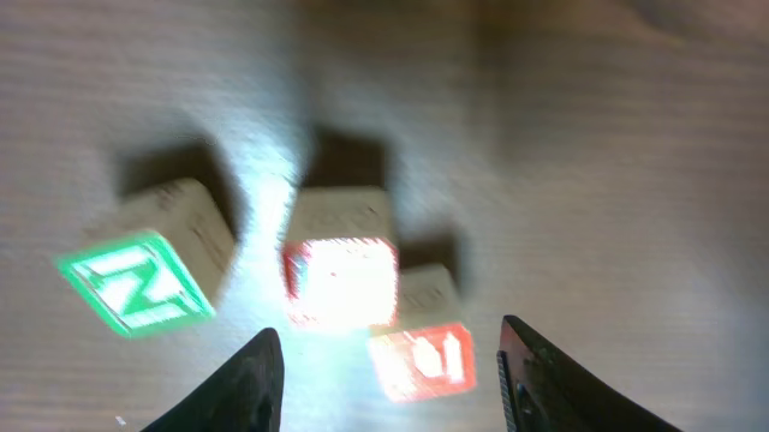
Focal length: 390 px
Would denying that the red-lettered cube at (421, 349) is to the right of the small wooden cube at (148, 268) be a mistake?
yes

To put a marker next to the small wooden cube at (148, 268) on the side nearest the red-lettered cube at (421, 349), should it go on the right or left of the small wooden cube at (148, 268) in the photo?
right

